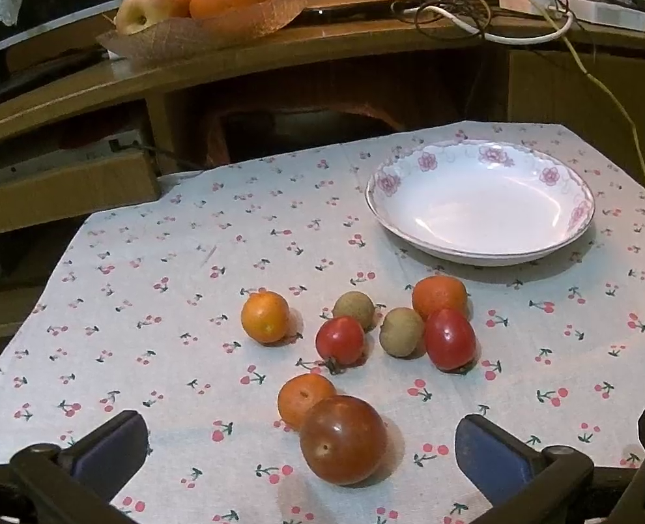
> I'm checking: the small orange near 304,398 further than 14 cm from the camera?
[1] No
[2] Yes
2
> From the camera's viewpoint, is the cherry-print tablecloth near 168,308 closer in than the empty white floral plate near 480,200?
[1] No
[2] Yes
2
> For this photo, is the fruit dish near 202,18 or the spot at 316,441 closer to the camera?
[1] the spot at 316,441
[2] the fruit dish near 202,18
1
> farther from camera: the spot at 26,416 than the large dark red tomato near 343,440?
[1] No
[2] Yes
2
